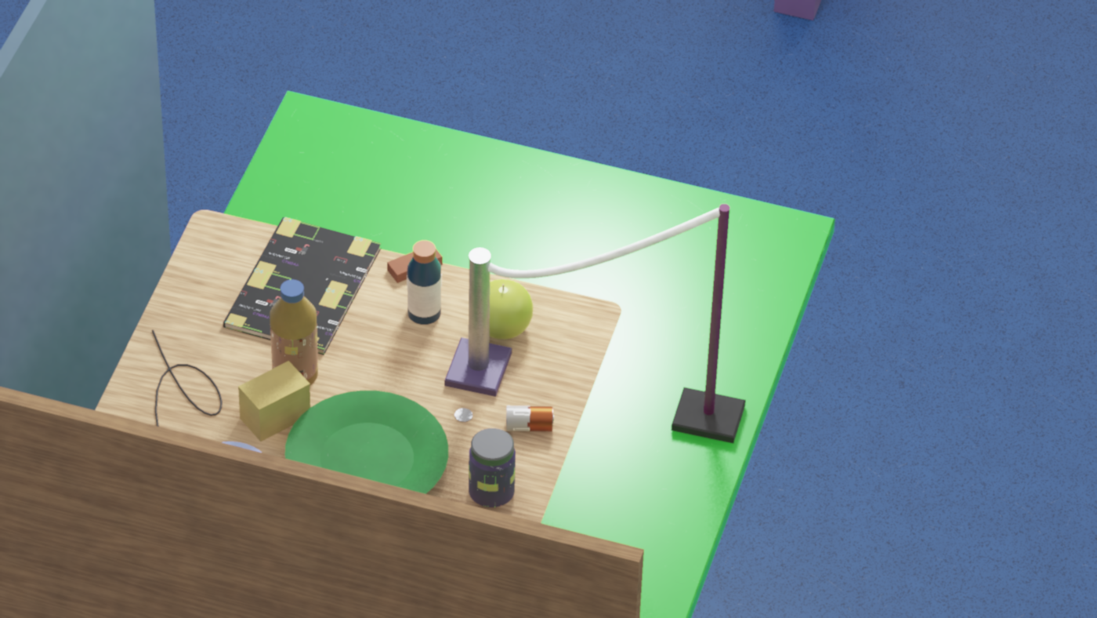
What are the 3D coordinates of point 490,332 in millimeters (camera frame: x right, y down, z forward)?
(-78, 32, 5308)

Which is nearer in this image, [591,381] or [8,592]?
[8,592]

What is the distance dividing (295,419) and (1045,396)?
1747mm

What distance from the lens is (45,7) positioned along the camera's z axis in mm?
5192

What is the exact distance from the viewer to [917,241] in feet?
22.239

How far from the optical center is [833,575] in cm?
626.7

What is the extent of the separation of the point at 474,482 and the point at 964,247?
73.79 inches

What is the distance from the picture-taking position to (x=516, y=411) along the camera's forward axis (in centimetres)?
520.8

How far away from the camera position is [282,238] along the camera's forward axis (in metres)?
5.448

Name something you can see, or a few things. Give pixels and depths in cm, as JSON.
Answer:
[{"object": "block", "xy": [273, 401], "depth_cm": 517.0}]

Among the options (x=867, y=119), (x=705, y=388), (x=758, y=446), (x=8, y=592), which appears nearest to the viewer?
(x=8, y=592)

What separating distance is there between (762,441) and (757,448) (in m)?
0.018

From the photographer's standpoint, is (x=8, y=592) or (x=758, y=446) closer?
(x=8, y=592)

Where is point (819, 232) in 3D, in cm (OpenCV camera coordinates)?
(37.4, -10.5, 549.3)

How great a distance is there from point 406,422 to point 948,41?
219.7 centimetres

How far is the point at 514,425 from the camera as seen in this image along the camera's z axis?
17.086 feet

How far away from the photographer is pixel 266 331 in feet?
17.477

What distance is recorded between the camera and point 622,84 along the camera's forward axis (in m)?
7.029
